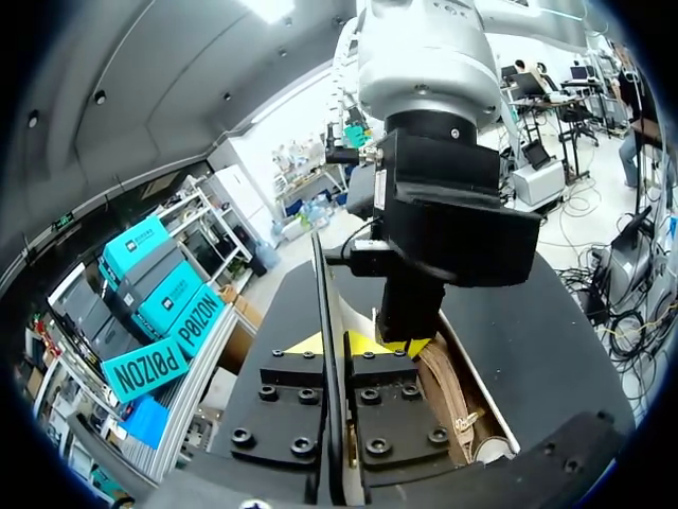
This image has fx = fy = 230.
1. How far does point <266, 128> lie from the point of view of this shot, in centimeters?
448.2 centimeters
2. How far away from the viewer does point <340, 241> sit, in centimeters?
303.3 centimeters
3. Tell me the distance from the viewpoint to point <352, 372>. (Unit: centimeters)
7.8 centimeters
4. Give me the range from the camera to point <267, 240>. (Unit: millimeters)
4117 millimeters
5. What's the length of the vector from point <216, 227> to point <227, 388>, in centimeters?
314.2 centimeters
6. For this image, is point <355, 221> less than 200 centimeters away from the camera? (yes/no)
no
